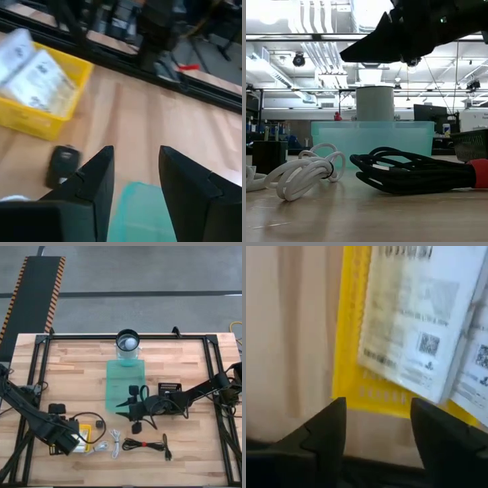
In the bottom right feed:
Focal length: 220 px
(1) Is it an upward or downward move in the gripper's image to point at the yellow basket at pixel (352,326)?
Solution: up
(2) Along the gripper's axis, how far is the yellow basket at pixel (352,326) ahead of the jaws, in mm?
Solution: 74
(3) From the jaws, how far left or right is the yellow basket at pixel (352,326), in mm? Positive means right.
Solution: -16
